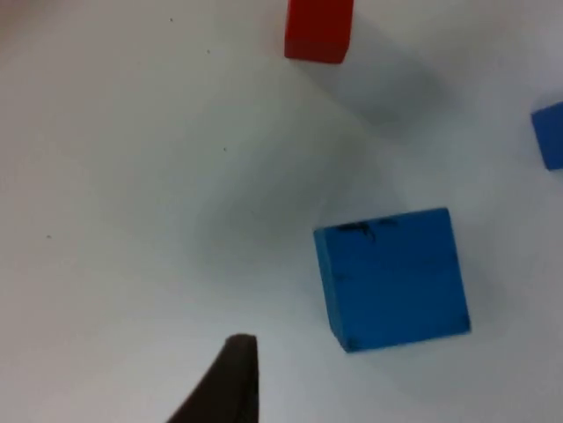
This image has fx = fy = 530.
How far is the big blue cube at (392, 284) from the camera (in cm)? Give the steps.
Real size ≈ 4.9 cm
Edge pixels: (381, 218), (403, 344)
Size in pixels = √((403 − 381)² + (344 − 218)²) = 128 px
Depth = focal length × real size / size in pixels = 530 × 4.9 / 128 = 20.3 cm
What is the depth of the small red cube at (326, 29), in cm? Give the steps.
Real size ≈ 2.8 cm
Edge pixels: (286, 26), (350, 32)
Size in pixels = √((350 − 286)² + (32 − 26)²) = 64 px
Depth = focal length × real size / size in pixels = 530 × 2.8 / 64 = 23.2 cm
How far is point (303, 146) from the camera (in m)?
0.258
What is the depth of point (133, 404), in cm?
24.9
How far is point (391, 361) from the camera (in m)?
0.255
